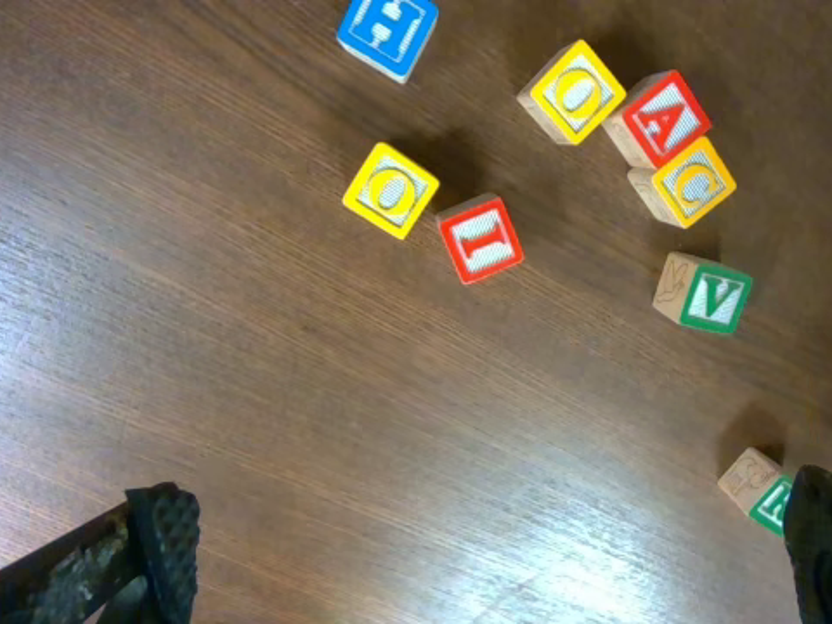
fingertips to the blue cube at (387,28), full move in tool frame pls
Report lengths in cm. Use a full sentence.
Using the gripper's own axes, the move from the fingertips to the blue cube at (387,28) is 3.3 centimeters left, 7.6 centimeters up and 17.3 centimeters forward.
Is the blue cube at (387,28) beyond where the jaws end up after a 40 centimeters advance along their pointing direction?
no
